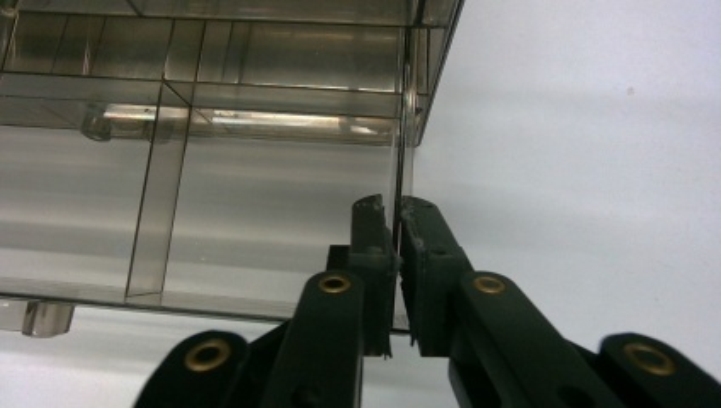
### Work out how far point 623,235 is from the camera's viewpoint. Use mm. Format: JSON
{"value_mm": 144}

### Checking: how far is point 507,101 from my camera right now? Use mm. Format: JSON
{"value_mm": 160}

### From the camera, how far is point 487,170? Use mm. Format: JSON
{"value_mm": 152}

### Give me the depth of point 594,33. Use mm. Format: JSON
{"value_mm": 167}

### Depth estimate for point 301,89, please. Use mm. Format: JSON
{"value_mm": 159}

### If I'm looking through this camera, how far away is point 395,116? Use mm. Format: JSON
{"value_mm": 157}

